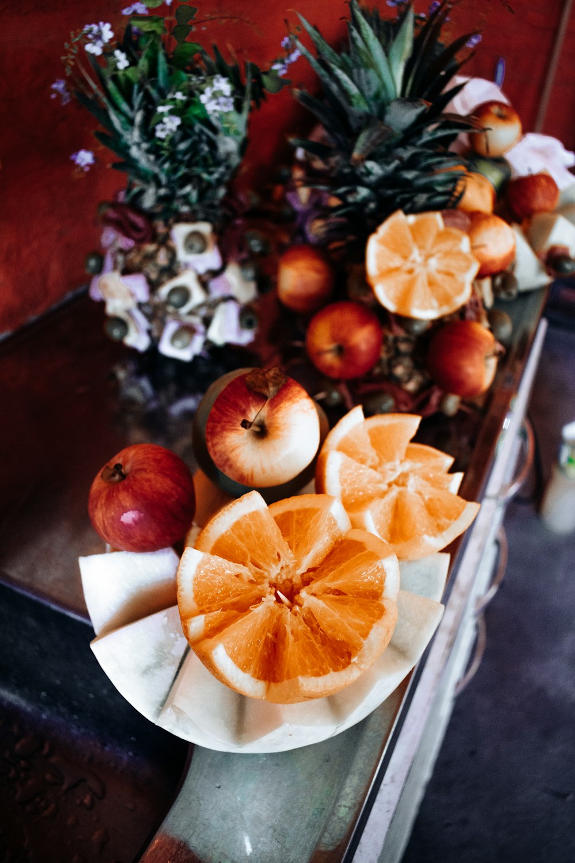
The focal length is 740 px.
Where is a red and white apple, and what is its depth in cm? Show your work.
Position in the image: (262, 428)
Endpoints: (255, 487), (271, 369)
Size in the image = √((271 − 255)² + (487 − 369)²) = 119 px
Real size ≈ 5.9 cm
Distance = focal length × real size ÷ size in the image = 740 × 5.9 ÷ 119 = 36.7 cm
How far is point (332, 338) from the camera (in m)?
0.50
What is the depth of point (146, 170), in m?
0.48
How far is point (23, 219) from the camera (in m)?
0.54
